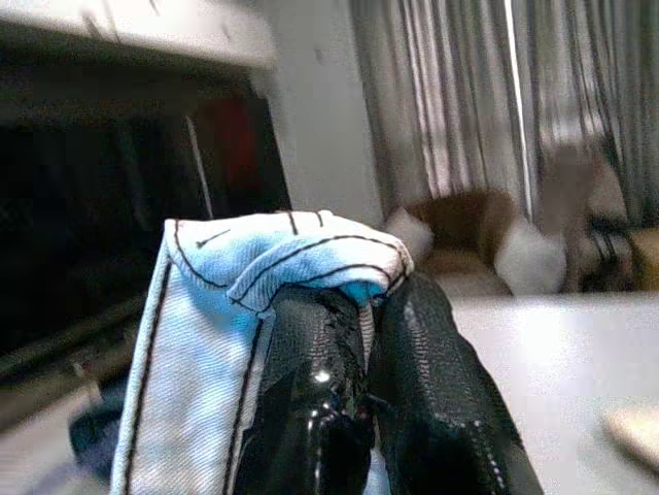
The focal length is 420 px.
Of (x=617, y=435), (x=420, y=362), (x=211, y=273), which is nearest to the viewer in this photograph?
(x=420, y=362)

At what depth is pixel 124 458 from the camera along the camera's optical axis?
102mm

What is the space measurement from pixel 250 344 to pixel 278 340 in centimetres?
3.7

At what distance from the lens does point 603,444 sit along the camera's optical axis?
1.289 feet

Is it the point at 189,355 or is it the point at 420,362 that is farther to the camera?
the point at 189,355

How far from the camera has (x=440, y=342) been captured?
6.8 cm

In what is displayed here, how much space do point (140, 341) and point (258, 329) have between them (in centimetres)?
3.2

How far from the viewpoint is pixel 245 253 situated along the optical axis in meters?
0.10

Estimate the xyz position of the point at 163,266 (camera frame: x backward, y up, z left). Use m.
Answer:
(-0.109, -0.006, 0.044)

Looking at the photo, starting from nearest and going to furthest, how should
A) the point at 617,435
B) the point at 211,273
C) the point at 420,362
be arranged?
the point at 420,362, the point at 211,273, the point at 617,435

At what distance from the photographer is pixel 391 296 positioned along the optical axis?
8.1 cm

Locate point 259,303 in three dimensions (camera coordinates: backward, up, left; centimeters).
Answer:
(-9.1, -1.3, 1.5)

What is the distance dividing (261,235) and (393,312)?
3.7 cm

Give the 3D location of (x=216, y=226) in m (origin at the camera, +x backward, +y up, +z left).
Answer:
(-0.108, 0.004, 0.029)

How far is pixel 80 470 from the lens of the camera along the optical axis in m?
0.54

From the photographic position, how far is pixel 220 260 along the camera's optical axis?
9.9 centimetres

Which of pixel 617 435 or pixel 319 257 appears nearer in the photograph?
pixel 319 257

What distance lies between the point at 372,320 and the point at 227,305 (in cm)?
4.0

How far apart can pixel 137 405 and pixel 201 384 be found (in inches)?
0.67

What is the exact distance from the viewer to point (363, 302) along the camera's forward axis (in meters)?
0.08

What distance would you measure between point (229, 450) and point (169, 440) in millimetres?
16

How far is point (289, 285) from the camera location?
0.08 metres

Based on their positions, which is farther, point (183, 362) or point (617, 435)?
point (617, 435)
